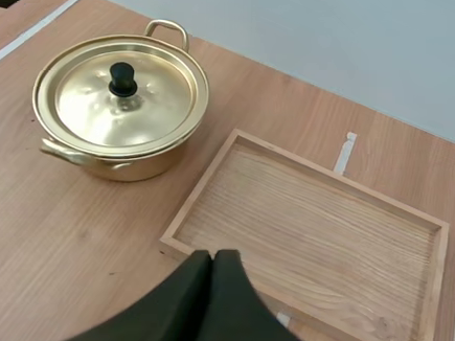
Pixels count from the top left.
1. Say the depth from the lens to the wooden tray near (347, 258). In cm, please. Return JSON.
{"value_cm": 40.9}
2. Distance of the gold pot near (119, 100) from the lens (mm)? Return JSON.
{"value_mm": 394}
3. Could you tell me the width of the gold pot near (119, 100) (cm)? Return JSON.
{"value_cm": 16.2}
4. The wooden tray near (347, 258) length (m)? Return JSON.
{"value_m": 0.259}
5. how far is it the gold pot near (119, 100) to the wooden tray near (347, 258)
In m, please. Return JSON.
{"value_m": 0.275}
